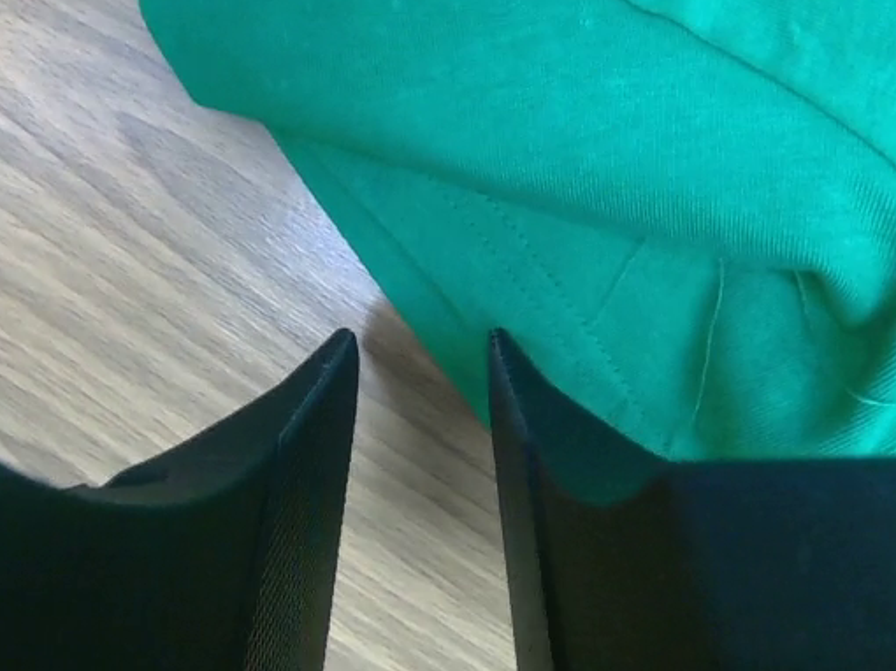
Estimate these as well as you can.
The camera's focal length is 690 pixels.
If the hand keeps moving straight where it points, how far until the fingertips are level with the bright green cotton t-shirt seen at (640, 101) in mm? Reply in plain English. Something like 27 mm.
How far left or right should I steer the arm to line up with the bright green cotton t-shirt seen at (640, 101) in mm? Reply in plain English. About 43 mm to the right, I think.
